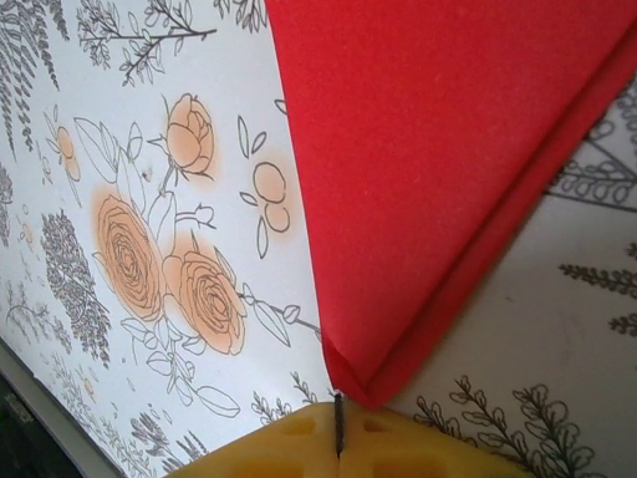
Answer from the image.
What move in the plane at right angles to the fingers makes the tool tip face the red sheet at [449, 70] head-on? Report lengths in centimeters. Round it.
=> right by 1 cm / up by 7 cm
